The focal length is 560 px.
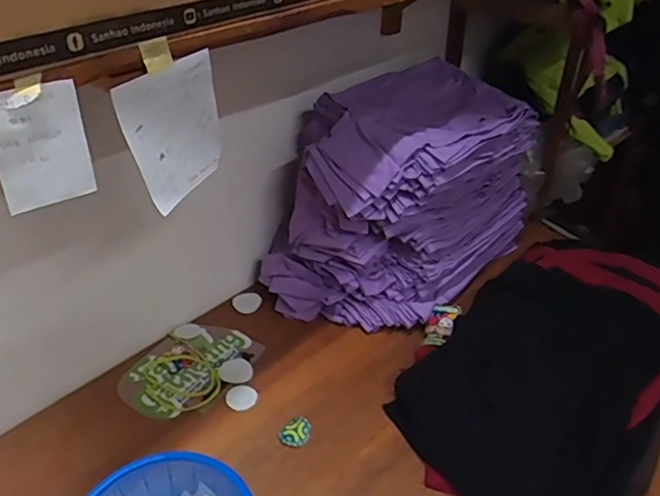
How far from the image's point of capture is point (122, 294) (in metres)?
1.051

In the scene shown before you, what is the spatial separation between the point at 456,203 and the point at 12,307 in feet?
2.711

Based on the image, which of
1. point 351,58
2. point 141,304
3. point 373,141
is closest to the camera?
point 373,141

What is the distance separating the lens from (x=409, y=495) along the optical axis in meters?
0.862

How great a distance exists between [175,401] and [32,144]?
0.632 metres

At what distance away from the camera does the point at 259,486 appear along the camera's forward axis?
2.836 feet

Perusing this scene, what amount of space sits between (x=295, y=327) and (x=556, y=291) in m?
0.532

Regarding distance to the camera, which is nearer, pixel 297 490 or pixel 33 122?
pixel 33 122

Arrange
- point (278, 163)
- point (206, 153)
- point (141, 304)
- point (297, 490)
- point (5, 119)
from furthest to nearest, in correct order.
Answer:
1. point (278, 163)
2. point (141, 304)
3. point (297, 490)
4. point (206, 153)
5. point (5, 119)

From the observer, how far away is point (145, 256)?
1.044 meters

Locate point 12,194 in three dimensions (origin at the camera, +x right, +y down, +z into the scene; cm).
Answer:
(-27.5, -4.7, 48.6)

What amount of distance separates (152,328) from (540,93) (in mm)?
1170

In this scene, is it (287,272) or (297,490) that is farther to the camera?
(287,272)

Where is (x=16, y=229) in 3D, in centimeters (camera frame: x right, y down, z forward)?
(-51.2, -3.0, 91.7)

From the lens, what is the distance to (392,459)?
2.994 feet

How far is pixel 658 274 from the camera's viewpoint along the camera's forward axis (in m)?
1.197

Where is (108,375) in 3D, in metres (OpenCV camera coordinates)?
(-0.425, 0.245, 1.075)

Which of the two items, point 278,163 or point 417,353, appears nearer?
point 417,353

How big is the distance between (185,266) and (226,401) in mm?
275

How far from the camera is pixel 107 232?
99.7 cm

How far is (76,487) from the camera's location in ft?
2.871

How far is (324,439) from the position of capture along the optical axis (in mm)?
938

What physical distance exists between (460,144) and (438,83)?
0.298m
